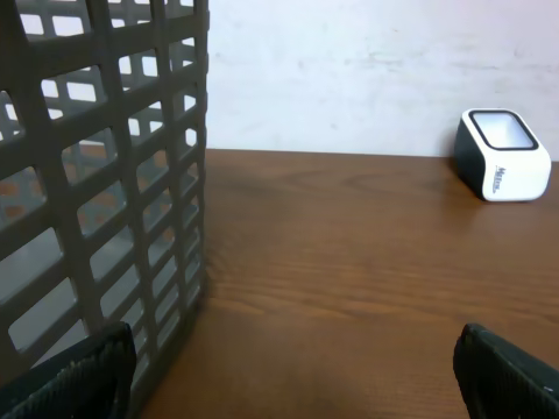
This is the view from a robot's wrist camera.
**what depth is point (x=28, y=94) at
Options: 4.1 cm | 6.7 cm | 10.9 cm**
10.9 cm

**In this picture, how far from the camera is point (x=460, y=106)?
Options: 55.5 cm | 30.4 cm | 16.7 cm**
55.5 cm

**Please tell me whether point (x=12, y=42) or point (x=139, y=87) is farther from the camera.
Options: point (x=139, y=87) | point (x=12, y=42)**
point (x=139, y=87)

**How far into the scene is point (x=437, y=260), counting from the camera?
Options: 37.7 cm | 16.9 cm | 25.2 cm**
37.7 cm

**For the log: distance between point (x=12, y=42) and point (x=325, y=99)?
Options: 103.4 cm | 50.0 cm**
50.0 cm

